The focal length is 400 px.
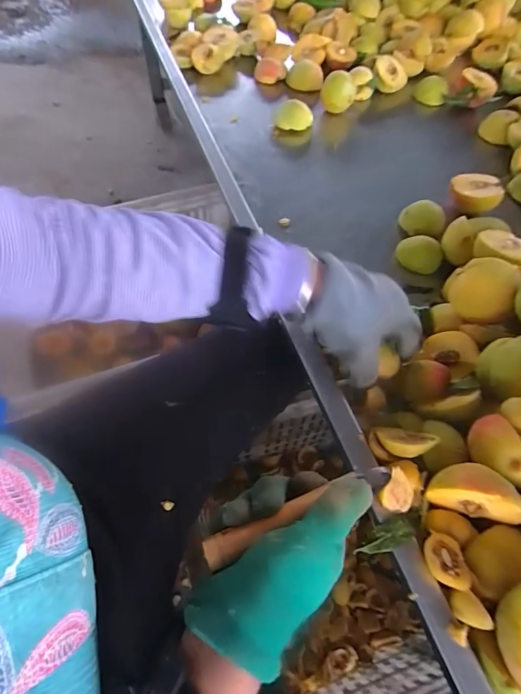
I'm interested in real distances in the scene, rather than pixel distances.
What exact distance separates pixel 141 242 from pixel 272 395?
229mm

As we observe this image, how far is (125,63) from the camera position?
5.207ft

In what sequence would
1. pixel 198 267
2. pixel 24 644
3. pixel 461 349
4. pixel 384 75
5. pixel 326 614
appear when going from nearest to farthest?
pixel 24 644
pixel 198 267
pixel 461 349
pixel 326 614
pixel 384 75

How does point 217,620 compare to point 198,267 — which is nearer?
point 217,620

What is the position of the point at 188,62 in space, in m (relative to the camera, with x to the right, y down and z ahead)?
(-0.135, -0.535, 0.744)

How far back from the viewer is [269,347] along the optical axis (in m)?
0.43

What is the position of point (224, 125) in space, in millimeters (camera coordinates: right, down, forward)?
(-60, -375, 668)

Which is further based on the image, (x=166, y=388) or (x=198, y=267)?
(x=166, y=388)

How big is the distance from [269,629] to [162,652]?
0.08 m

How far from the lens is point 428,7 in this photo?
821 mm

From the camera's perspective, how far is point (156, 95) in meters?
1.29

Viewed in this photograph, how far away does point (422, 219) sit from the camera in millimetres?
526

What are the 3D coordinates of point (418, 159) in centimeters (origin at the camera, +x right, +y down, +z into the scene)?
(23.9, -28.3, 59.7)

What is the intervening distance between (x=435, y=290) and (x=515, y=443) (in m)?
0.24

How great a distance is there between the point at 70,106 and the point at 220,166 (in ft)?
4.06

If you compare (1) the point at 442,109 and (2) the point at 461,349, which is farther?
(1) the point at 442,109

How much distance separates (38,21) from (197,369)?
2.16m

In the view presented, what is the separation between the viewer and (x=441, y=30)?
2.658 feet

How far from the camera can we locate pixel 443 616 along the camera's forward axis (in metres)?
0.28

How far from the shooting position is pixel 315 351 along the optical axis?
15.31 inches

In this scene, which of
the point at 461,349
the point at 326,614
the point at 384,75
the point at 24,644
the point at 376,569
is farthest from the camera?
the point at 384,75

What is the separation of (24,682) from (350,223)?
0.54m

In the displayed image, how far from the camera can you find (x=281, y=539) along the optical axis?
0.752 feet
